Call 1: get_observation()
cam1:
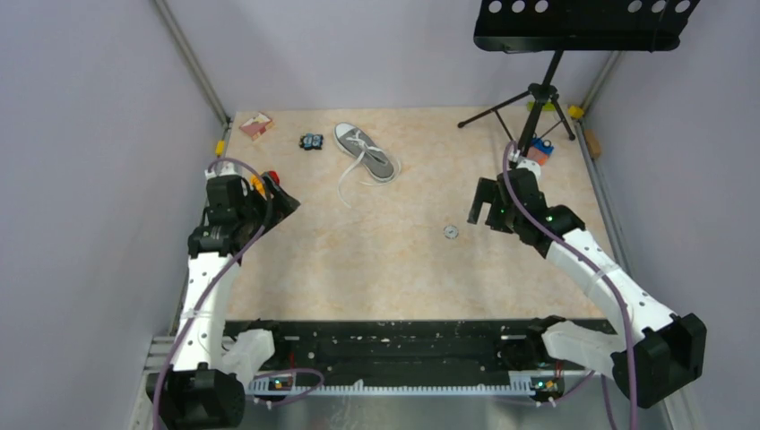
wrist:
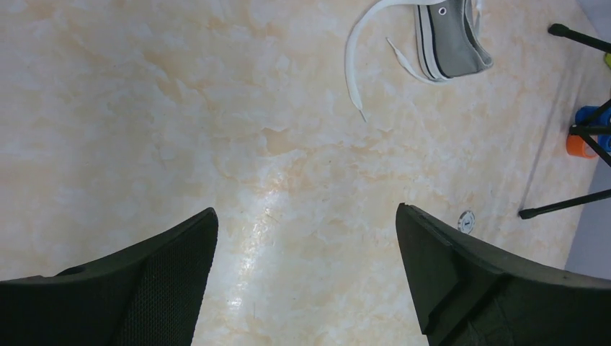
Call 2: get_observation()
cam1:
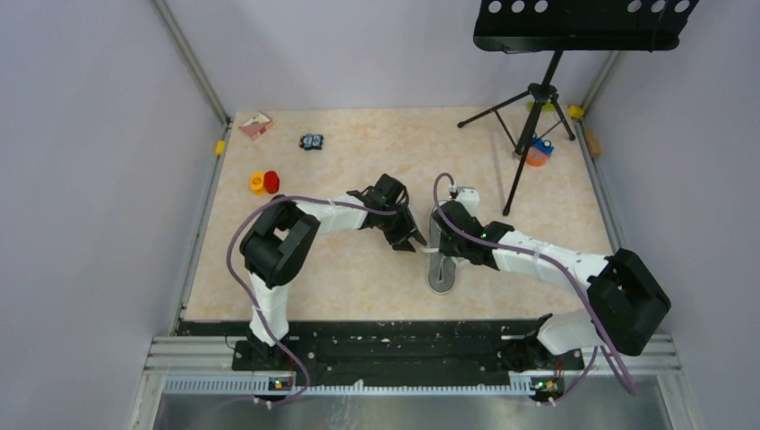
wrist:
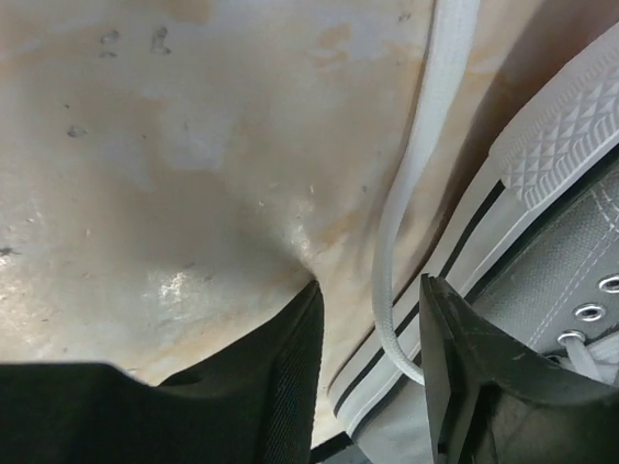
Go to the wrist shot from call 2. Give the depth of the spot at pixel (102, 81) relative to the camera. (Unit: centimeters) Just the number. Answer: 7.4
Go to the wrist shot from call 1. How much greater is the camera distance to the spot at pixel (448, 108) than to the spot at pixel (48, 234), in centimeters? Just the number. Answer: 20.5
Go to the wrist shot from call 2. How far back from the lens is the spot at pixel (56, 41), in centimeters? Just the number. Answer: 6.7
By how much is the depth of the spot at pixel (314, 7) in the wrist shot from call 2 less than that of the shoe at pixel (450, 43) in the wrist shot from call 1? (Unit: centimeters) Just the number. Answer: 29.6
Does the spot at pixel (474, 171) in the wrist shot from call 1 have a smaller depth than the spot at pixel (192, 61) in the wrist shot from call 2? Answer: no
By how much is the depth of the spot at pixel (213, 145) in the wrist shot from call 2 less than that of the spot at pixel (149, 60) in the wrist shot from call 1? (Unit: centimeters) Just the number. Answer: 17.0
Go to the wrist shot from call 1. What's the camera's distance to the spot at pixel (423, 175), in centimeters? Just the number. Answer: 44.3
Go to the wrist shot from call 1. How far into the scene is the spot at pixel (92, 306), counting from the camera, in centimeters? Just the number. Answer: 6.1
